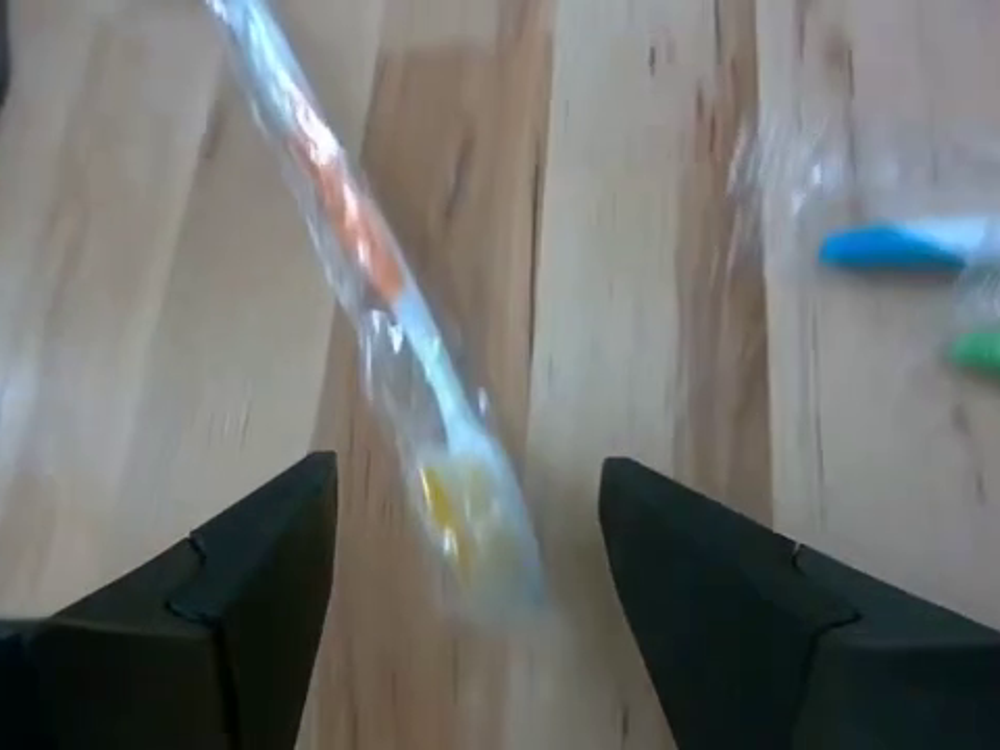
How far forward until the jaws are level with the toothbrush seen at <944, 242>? Around 3.0 centimeters forward.
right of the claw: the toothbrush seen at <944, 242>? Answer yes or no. yes
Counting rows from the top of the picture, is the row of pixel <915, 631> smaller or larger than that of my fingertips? The row number is larger for pixel <915, 631>.
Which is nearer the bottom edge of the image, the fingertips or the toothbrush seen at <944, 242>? The fingertips are closer to the bottom edge than the toothbrush seen at <944, 242>.
